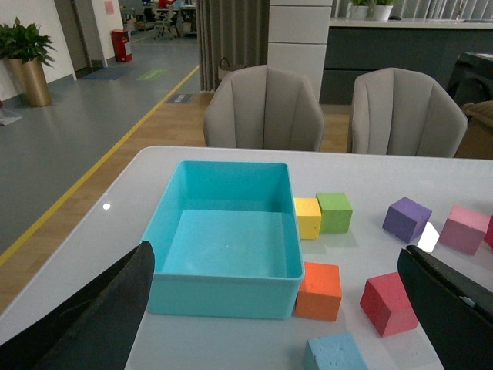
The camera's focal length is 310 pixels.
Move the end effector until it points at the block at column 386, row 304 — how far in each direction, sideways and vertical, in cm?
17.9 right, then 26.9 down
what's the forward distance to the block at column 386, row 304 from the fingertips along the gripper's axis
[cm]
19.9
